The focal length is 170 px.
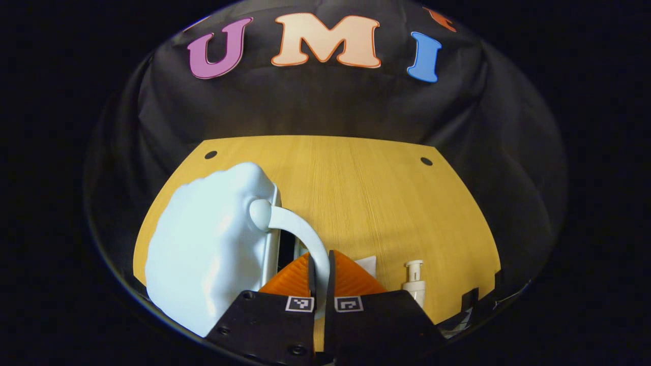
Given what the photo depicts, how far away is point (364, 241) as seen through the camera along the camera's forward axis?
0.27m

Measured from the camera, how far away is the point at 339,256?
126 millimetres

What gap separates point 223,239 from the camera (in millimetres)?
102

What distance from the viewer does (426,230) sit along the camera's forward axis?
0.29 meters

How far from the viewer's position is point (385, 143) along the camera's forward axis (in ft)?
1.80

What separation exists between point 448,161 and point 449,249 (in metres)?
0.61

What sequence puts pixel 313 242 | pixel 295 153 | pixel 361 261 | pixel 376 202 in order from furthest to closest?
pixel 295 153 → pixel 376 202 → pixel 361 261 → pixel 313 242

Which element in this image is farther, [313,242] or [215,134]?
[215,134]

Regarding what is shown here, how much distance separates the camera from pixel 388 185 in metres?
0.39

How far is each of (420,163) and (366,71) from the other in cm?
39.6

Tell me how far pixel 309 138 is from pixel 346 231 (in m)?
0.39

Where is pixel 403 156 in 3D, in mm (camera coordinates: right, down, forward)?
(260, -112, 491)

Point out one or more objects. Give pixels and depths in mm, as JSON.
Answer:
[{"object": "bare wooden table", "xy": [356, 193], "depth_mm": 361}]

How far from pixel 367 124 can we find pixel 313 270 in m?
0.62

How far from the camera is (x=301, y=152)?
470 millimetres

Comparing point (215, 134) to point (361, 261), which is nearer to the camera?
point (361, 261)

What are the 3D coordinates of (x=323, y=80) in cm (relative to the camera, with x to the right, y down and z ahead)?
(-0.5, -39.1, 42.5)

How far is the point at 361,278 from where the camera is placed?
0.09m
